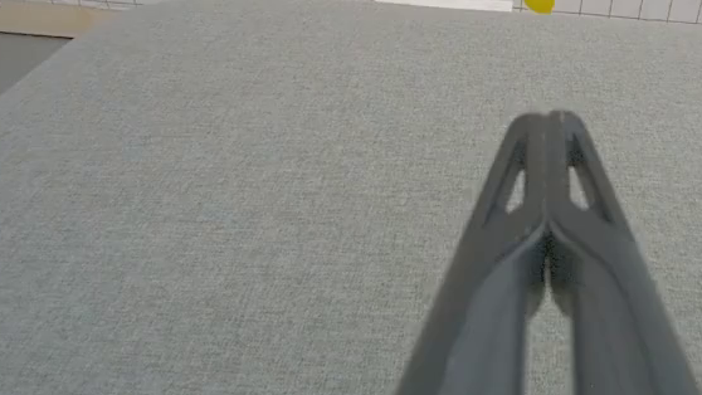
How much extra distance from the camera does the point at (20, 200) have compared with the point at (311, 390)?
4.1 inches
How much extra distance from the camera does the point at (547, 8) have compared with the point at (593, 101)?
23.3 inches
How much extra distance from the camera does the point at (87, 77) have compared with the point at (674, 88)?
3.4 inches
